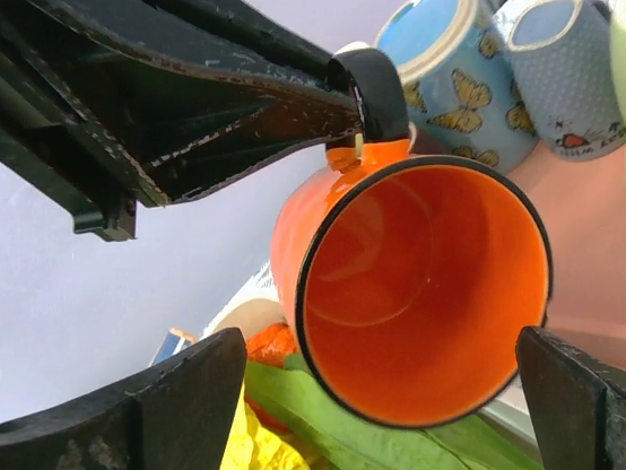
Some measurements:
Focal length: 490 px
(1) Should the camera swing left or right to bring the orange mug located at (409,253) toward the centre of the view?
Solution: Right
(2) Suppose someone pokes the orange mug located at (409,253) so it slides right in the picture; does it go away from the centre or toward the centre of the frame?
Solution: Away from the centre
